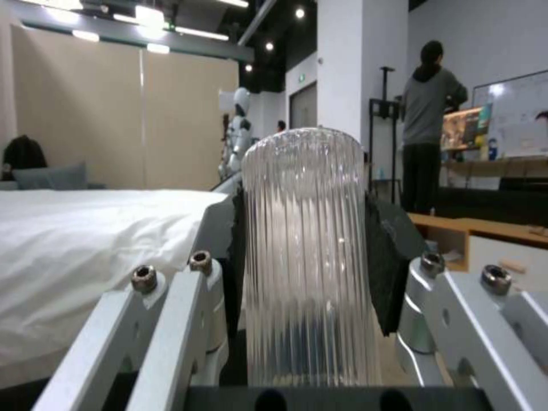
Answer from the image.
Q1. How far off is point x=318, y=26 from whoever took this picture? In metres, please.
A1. 4.886 metres

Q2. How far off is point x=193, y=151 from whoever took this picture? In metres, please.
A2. 3.674 metres

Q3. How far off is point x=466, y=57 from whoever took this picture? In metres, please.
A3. 4.419 metres

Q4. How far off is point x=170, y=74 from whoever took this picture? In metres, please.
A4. 3.596 metres

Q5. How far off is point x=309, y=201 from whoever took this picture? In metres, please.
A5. 0.101 metres

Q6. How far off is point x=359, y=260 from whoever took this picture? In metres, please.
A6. 0.105 metres

